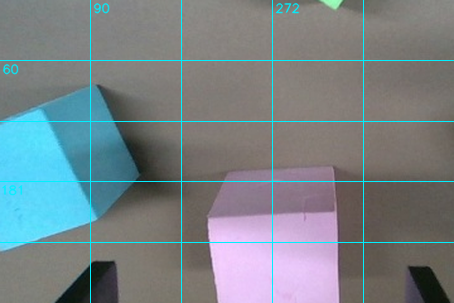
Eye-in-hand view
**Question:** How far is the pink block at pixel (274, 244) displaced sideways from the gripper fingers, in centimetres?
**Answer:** That's 0.1 cm right.

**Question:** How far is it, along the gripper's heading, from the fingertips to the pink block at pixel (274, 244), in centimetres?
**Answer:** Around 7.4 cm to go.

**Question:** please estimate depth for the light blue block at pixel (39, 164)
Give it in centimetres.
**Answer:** Somewhere near 23.4 cm.

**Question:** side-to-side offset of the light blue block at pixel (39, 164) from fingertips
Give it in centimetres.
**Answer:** 11.2 cm left to line up with the light blue block at pixel (39, 164).

